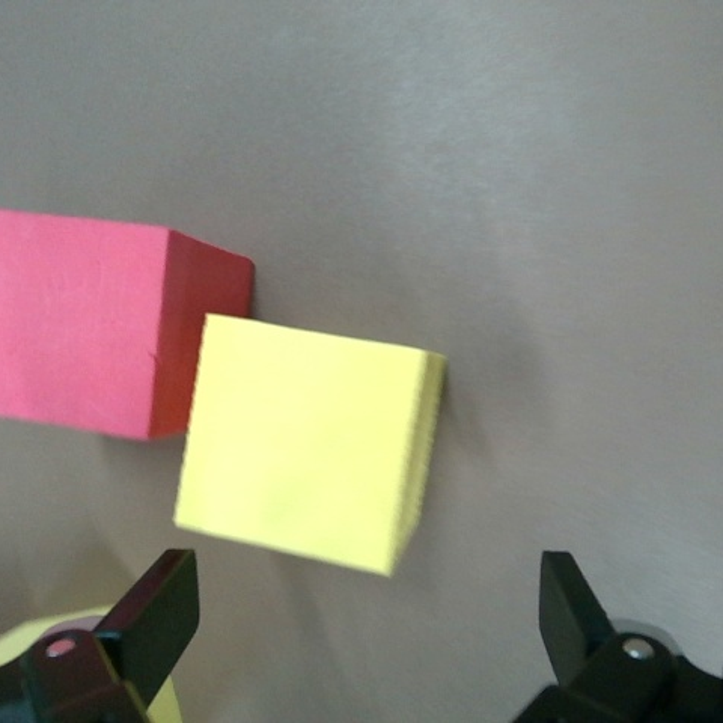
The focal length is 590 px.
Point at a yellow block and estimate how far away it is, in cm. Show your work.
Pixel: (308, 443)
Edge pixels: (289, 553), (327, 334)
Apparent size = sqrt((327 - 289)^2 + (553 - 334)^2) = 222 px
True size: about 6.1 cm
Distance = focal length * true size / apparent size = 590 * 6.1 / 222 = 16.2 cm
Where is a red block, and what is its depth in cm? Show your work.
Pixel: (92, 323)
Edge pixels: (103, 433), (124, 223)
Apparent size = sqrt((124 - 103)^2 + (433 - 223)^2) = 211 px
True size: about 6.1 cm
Distance = focal length * true size / apparent size = 590 * 6.1 / 211 = 17.1 cm
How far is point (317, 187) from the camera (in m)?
0.22
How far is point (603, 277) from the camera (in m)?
0.20
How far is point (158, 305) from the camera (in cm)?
16.5
